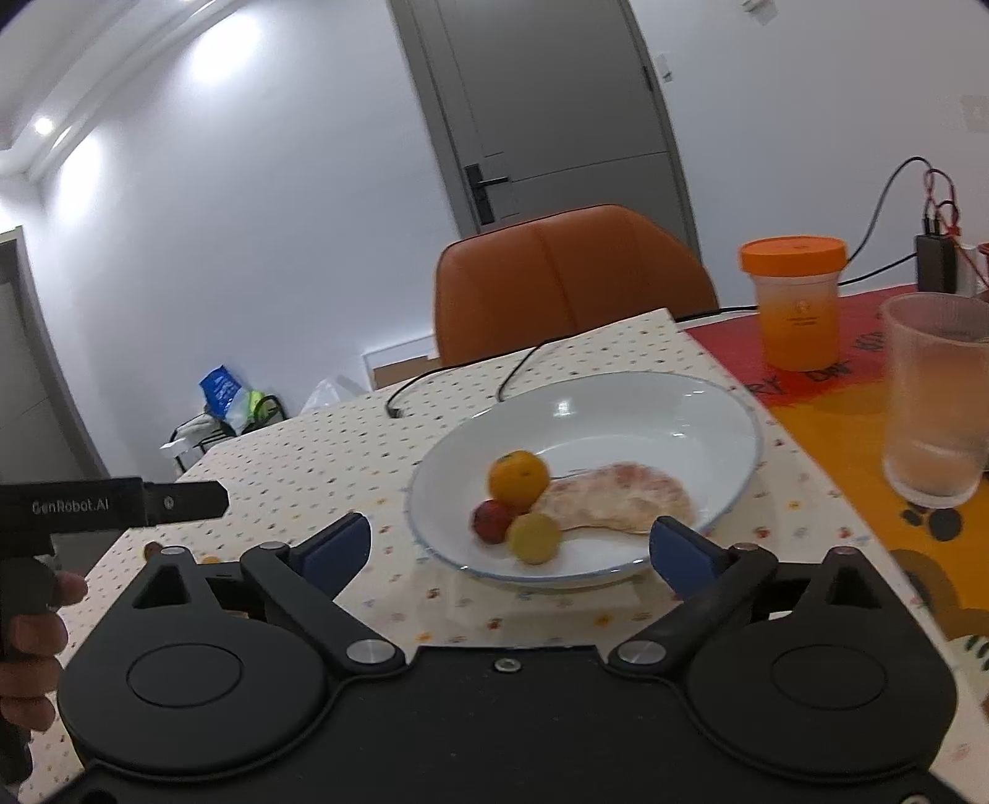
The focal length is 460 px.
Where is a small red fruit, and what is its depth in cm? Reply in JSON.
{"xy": [492, 521], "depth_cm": 25.0}
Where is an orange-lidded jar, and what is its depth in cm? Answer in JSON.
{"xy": [798, 303], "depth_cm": 32.0}
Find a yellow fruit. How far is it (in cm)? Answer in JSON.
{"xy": [535, 537], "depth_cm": 22.7}
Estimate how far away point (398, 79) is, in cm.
139.4
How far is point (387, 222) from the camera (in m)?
1.630
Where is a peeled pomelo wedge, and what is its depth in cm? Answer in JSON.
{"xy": [619, 500], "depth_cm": 23.8}
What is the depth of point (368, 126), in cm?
147.3
